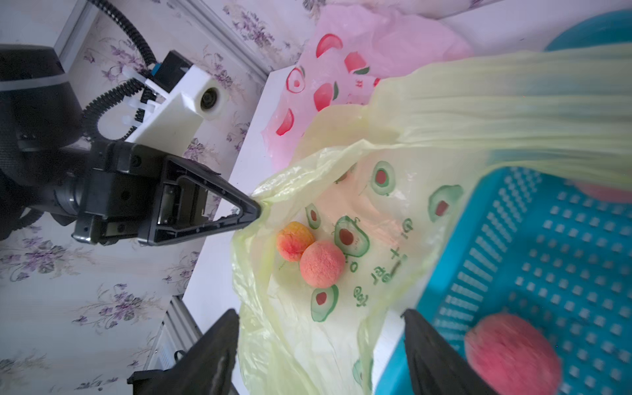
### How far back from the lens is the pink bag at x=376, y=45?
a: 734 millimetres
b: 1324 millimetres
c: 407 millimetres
c

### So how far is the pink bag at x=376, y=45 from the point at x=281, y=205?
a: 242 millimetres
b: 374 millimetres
b

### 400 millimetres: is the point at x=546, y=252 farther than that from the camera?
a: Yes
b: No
b

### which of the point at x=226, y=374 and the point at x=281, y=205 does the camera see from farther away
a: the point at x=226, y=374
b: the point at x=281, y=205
b

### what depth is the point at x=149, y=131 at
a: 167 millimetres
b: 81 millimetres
a

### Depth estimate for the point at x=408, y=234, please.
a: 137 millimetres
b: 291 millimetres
b

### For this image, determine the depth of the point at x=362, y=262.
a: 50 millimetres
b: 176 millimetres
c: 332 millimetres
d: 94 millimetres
c

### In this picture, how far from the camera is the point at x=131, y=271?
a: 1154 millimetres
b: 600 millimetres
b

